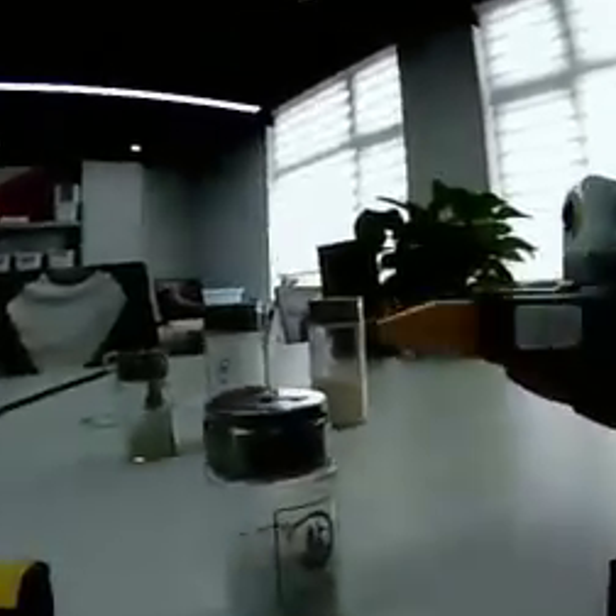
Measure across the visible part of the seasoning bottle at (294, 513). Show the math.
Actual span: about 3.5 cm
Endpoints: (226, 522), (333, 509)
Span in the image = sqrt((333 - 226)^2 + (522 - 509)^2) = 108 px
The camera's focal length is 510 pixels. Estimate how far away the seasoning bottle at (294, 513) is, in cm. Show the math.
Depth = focal length * actual span / span in the image = 510 * 3.5 / 108 = 16.5 cm
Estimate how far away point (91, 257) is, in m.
4.719
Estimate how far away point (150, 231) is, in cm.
513.2
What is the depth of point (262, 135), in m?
4.466
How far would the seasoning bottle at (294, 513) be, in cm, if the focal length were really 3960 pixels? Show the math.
Depth = focal length * actual span / span in the image = 3960 * 3.5 / 108 = 128.3 cm
